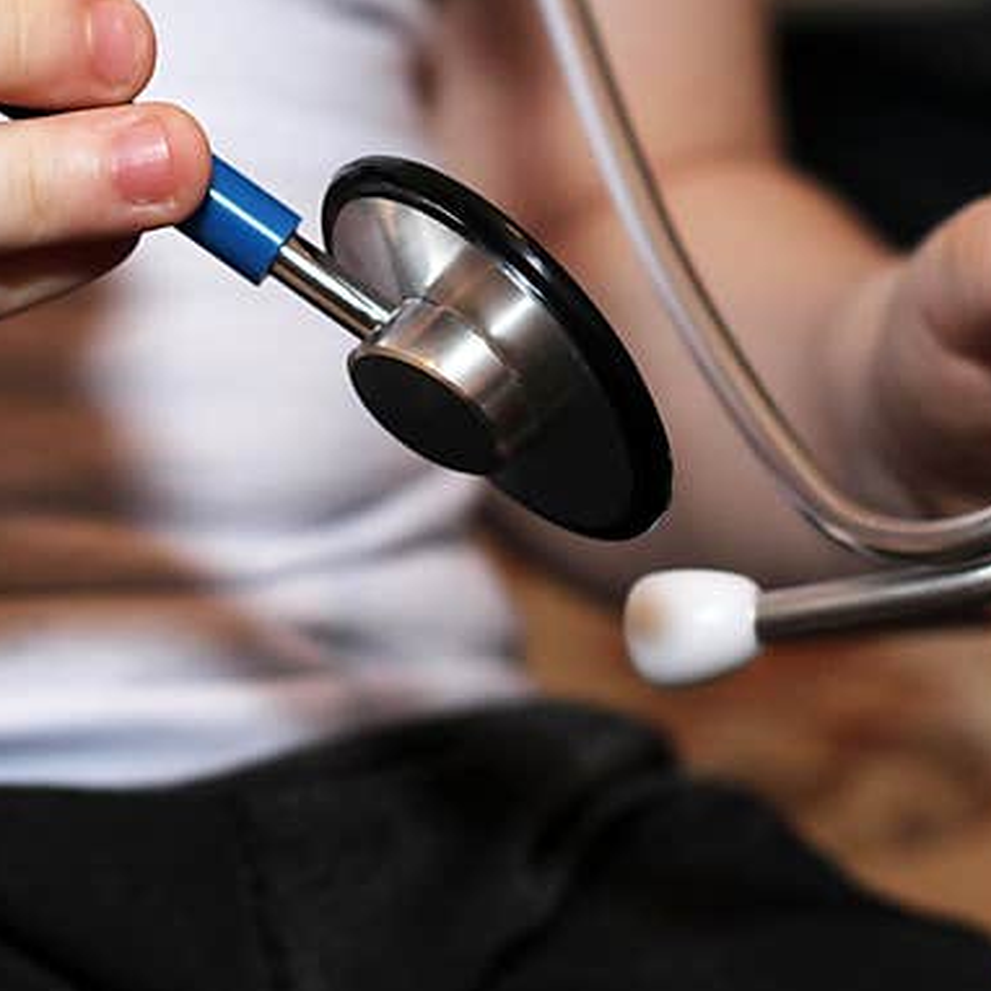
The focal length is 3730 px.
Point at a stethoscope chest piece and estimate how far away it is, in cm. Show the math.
Position in the image: (494, 354)
Edges: (338, 175), (647, 527)
Size in the image = sqrt((647 - 338)^2 + (527 - 175)^2) = 468 px
Actual size: about 4.5 cm
Distance from the camera = focal length * actual size / size in the image = 3730 * 4.5 / 468 = 35.9 cm
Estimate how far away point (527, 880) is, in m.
0.48
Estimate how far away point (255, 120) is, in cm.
48.4
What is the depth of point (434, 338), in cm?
35.6
